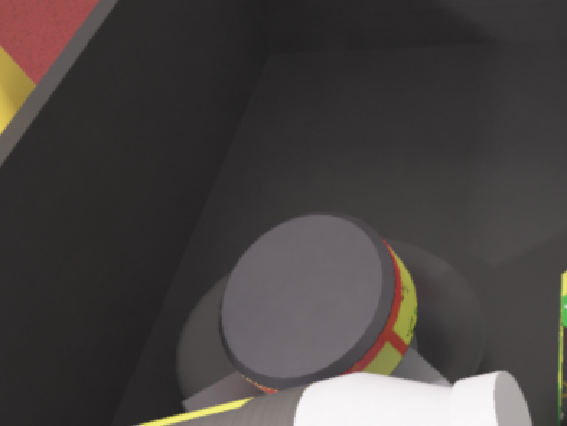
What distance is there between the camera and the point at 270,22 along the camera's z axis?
0.786 metres

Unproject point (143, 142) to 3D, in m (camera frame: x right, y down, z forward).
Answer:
(-0.081, -0.040, 0.550)

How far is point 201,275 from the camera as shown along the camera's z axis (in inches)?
23.20

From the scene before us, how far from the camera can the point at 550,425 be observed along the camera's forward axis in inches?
17.83

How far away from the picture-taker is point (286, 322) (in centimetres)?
40.0

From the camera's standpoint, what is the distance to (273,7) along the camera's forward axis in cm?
77.7

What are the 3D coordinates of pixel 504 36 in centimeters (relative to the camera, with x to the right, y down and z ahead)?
(17.2, -13.6, 75.1)

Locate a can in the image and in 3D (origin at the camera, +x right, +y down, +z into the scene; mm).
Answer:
(316, 303), at (14, 38, 397)

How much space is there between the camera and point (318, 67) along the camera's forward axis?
0.773m

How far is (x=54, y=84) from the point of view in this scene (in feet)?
1.496

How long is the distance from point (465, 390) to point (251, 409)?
0.070 meters

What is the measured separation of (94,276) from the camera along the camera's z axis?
48.7 cm
